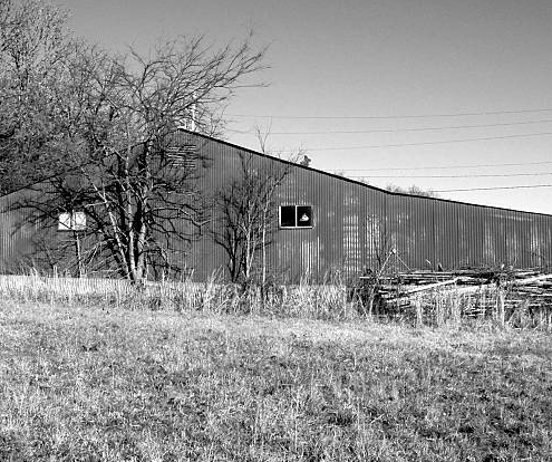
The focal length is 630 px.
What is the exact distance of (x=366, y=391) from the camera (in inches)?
274

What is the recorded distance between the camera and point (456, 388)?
23.3 ft

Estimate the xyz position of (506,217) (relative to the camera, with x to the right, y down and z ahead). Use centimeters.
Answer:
(951, -57, 2571)

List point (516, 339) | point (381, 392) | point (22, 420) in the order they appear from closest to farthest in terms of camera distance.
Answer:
1. point (22, 420)
2. point (381, 392)
3. point (516, 339)

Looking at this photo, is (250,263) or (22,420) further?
(250,263)

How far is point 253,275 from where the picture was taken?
24801mm

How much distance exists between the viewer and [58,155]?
30384 mm

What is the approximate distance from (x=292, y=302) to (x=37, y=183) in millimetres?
17705

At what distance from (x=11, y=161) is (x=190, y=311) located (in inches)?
897

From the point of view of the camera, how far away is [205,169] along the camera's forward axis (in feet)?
86.4

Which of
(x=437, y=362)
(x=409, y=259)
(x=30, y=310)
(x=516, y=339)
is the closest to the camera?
(x=437, y=362)

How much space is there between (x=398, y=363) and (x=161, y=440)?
4.09 meters

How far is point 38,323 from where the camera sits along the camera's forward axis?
11811 millimetres

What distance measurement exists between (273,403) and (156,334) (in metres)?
4.85

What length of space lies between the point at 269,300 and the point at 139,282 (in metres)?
3.73

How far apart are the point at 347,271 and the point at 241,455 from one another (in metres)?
20.6

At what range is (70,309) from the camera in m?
14.1

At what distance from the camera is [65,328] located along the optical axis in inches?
440

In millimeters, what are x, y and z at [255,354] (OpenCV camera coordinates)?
(-284, 1763, 9101)

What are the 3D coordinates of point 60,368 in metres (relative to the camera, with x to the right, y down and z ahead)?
(-2.65, 1.70, 7.94)

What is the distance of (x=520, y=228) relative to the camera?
2570cm

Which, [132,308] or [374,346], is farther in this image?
[132,308]

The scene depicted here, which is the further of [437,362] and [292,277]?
[292,277]
